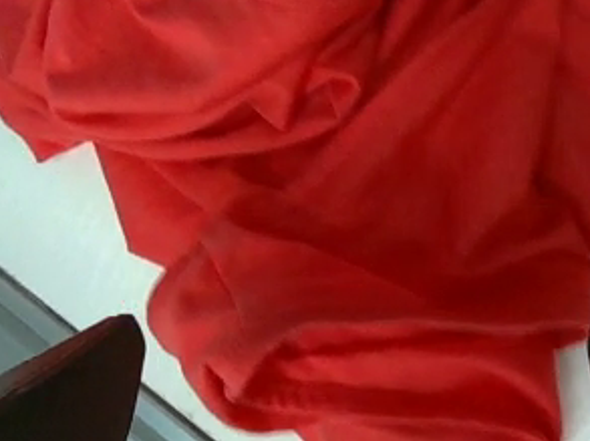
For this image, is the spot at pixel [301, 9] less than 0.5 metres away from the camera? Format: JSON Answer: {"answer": true}
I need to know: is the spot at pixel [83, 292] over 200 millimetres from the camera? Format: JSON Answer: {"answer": true}
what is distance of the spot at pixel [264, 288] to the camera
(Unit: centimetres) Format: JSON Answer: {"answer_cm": 22.7}
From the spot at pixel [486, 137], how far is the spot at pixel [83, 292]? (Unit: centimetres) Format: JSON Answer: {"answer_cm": 19.0}
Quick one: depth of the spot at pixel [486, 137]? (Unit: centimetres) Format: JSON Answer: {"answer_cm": 24.3}
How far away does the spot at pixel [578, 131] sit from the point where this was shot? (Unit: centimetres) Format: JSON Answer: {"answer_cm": 24.7}
